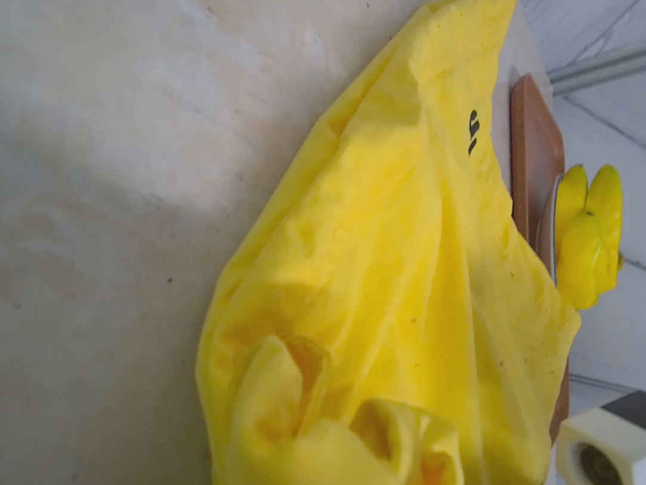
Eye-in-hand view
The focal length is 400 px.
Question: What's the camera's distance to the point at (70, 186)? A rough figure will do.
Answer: I'd say 8 centimetres.

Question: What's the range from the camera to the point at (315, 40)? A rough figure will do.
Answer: I'd estimate 16 centimetres.

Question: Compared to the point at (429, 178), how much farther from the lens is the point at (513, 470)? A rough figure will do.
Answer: Around 3 centimetres deeper.

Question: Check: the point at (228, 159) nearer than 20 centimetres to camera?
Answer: yes

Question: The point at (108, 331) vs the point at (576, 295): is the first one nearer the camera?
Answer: yes

